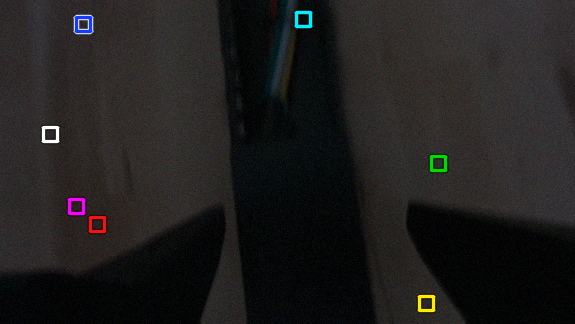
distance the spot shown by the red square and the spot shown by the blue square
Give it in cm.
13.4
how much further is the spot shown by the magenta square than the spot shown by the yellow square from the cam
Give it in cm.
2.9
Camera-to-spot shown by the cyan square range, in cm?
16.6
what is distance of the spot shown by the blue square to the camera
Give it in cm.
19.6
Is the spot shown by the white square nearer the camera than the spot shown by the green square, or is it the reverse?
spot shown by the green square
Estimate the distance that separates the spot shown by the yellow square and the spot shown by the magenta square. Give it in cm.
21.4
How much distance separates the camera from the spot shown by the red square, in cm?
17.9
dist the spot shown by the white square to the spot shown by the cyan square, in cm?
17.9
